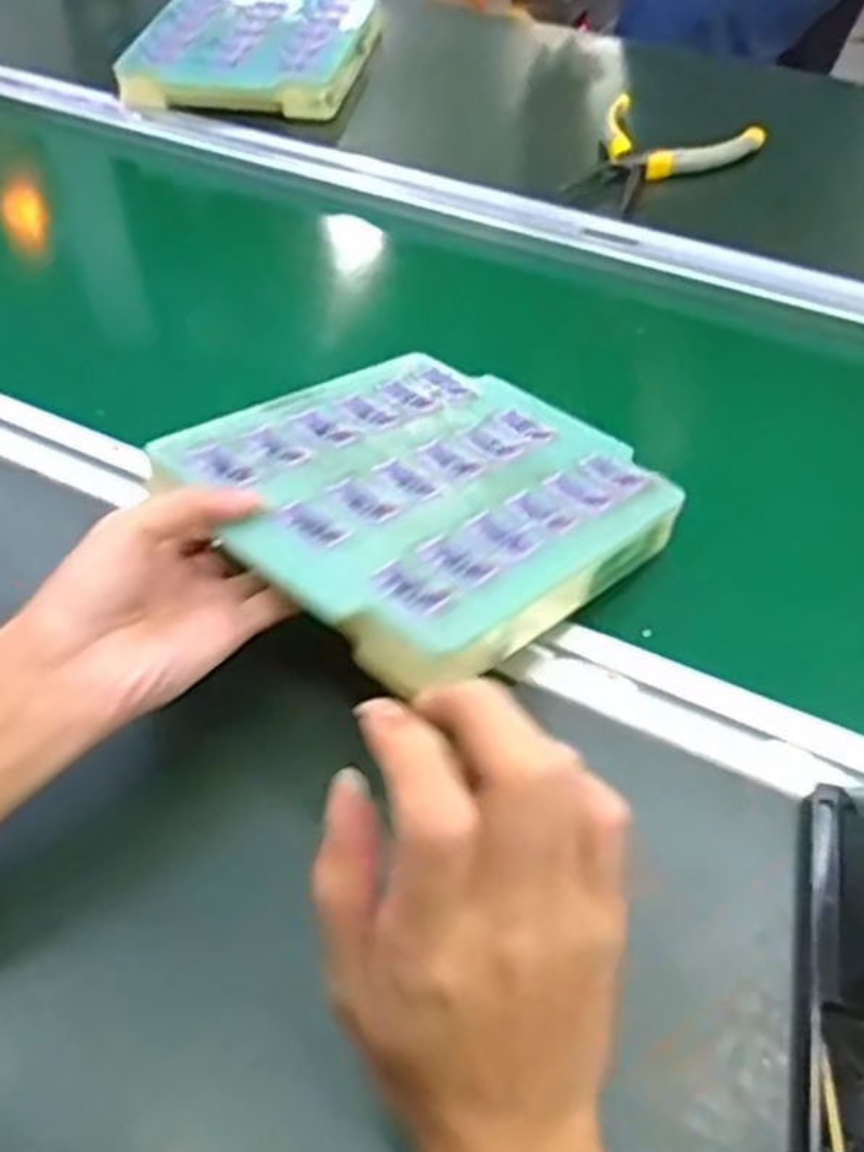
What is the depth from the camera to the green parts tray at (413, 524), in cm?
49.1
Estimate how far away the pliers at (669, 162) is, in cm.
76.3
